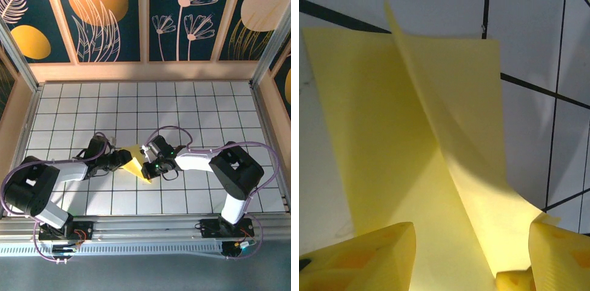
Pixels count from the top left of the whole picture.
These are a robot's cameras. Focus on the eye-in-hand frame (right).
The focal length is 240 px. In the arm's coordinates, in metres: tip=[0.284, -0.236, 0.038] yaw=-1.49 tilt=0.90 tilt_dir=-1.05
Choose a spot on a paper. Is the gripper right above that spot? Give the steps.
Paper: at (426, 151)
Going straight down, the gripper lands at: (424, 214)
Offset right in the picture ≈ 0.002 m
Offset up in the picture ≈ 0.030 m
Picture right, in the arm's axes = (cos(yaw), sin(yaw)) = (cos(-1.49), sin(-1.49)) = (0.081, -0.997)
Picture up, in the arm's axes = (-sin(yaw), cos(yaw)) = (0.997, 0.081)
Move = offset right × picture right + offset up × picture up = 0.002 × (0.081, -0.997) + 0.030 × (0.997, 0.081) = (0.030, 0.000) m
Target = tip + move = (0.284, -0.236) + (0.030, 0.000) = (0.314, -0.236) m
Distance to move = √(0.030² + 0.000²) = 0.030 m
Lined up (within 0.02 m)? 0.030 ≥ 0.02, so no
